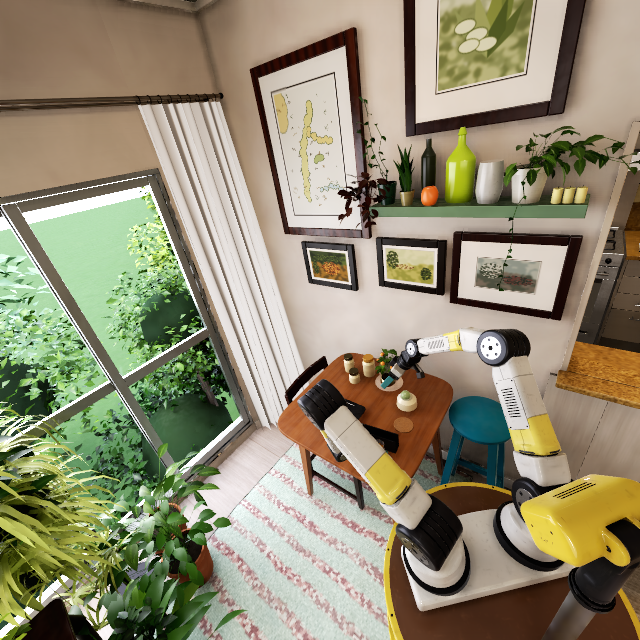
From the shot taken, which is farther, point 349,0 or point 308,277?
point 308,277

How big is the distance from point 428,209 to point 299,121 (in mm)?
800

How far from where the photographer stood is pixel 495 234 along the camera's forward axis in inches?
49.17

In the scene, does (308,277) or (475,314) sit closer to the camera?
(475,314)

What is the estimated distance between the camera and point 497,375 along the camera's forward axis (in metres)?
0.865

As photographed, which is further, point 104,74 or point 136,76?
point 136,76

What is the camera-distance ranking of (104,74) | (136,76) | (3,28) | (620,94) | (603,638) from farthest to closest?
(136,76) > (104,74) > (3,28) > (620,94) > (603,638)

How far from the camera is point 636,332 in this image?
2492 mm

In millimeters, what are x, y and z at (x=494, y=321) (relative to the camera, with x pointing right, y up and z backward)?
(804, -7, -1450)

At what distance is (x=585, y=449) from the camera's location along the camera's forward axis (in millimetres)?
1470

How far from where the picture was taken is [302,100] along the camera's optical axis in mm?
1465

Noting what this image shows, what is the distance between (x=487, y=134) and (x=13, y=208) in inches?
71.59

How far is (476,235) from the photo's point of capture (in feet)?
4.238

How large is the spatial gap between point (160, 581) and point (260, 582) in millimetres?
608

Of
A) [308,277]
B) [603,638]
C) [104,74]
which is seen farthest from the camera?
[308,277]

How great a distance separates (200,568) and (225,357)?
3.824 feet

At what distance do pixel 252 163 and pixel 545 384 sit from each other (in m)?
1.934

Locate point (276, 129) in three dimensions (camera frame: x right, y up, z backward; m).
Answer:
(-0.225, 0.984, -1.626)

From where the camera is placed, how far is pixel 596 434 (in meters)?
1.405

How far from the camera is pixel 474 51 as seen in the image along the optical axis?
1.029m

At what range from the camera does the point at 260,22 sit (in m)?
1.427

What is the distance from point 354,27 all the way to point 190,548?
98.08 inches

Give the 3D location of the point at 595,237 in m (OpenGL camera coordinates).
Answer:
(0.954, 0.286, -1.090)
